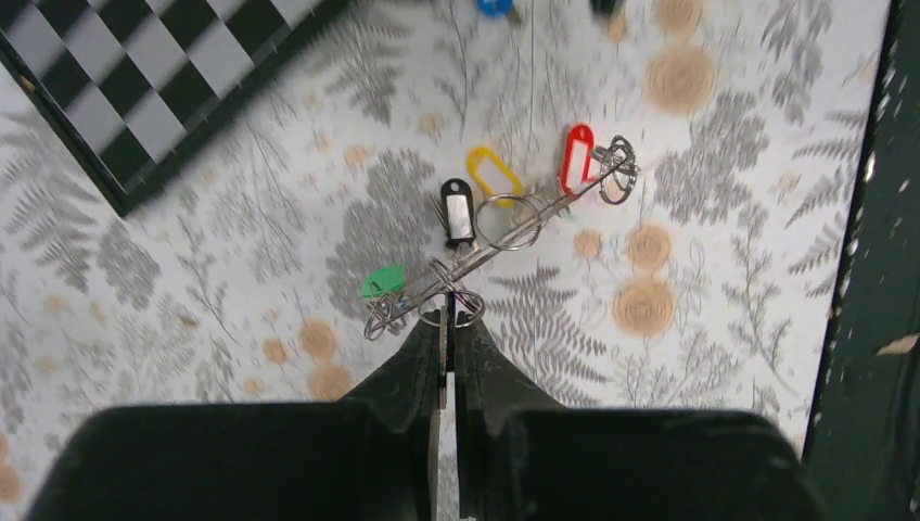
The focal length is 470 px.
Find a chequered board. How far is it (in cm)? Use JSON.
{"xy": [136, 64], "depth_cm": 32.9}
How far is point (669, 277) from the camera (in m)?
0.308
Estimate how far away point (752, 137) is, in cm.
28.8
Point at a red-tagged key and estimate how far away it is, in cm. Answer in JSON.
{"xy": [579, 141], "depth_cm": 29.9}
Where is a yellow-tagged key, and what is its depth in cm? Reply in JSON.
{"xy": [493, 176], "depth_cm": 31.8}
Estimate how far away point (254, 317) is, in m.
0.366
